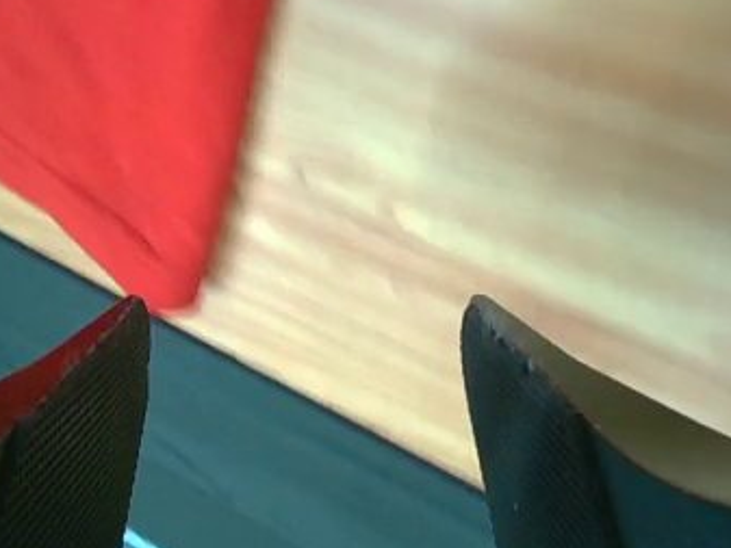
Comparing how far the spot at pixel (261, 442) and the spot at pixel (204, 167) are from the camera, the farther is the spot at pixel (261, 442).
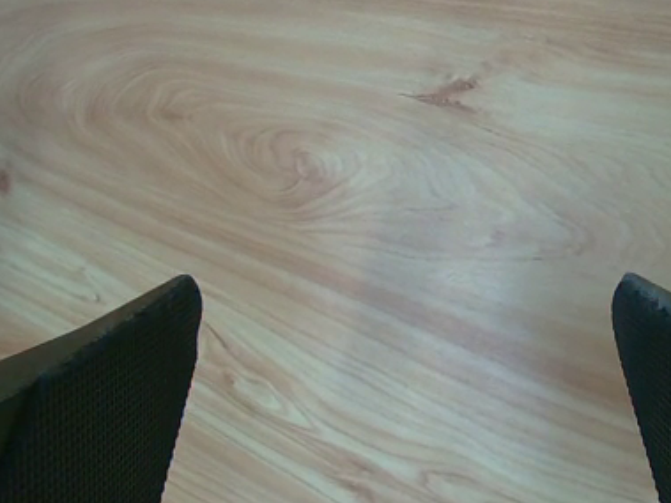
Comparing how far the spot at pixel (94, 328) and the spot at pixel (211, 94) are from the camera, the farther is the spot at pixel (211, 94).
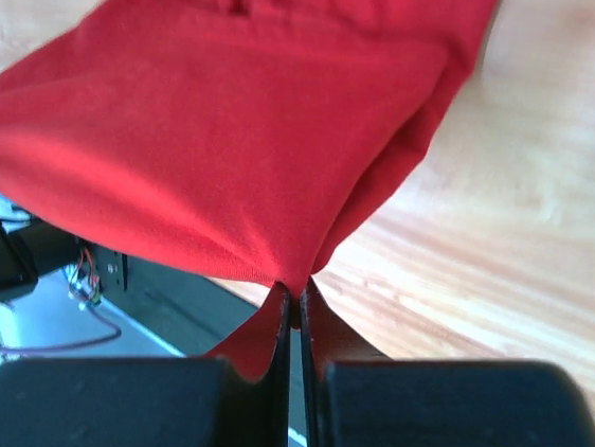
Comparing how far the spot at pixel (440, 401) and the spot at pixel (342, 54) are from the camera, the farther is the spot at pixel (342, 54).
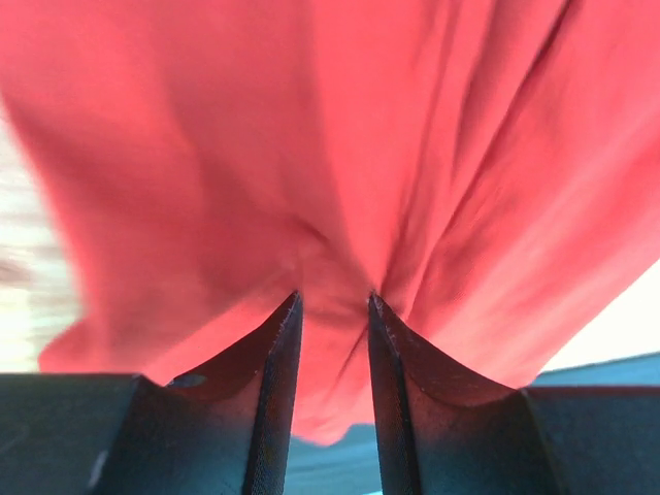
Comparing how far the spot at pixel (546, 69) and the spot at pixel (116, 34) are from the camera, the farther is the spot at pixel (546, 69).
